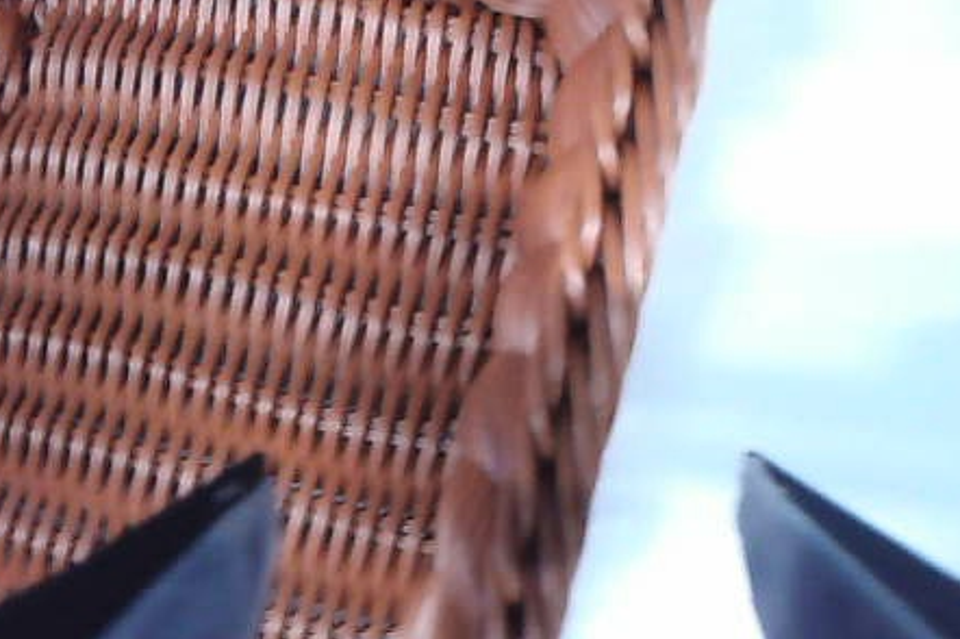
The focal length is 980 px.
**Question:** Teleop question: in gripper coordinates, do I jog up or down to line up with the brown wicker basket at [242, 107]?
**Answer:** up

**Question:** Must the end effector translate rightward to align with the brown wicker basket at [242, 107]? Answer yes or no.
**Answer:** no

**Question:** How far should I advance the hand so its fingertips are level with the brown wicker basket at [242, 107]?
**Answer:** 11.8 cm

